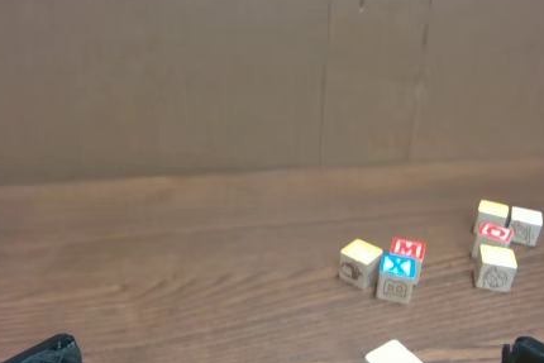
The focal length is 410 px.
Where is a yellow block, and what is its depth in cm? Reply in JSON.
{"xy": [358, 249], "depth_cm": 38.8}
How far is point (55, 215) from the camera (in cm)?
49.8
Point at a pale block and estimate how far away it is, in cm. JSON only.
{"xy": [496, 266], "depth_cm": 37.2}
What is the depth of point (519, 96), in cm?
64.2
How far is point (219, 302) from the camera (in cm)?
36.7
